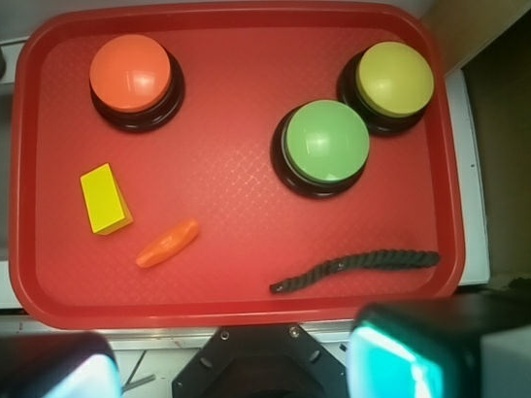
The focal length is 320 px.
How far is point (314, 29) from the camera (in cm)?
30.9
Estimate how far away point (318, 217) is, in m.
0.295
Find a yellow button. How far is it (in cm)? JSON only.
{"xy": [394, 81], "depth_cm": 27.2}
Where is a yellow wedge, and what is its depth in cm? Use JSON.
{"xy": [104, 198], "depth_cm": 28.2}
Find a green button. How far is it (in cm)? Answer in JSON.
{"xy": [326, 145], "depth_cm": 26.5}
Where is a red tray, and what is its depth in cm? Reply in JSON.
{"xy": [234, 107], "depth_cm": 30.1}
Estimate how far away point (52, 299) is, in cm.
28.4
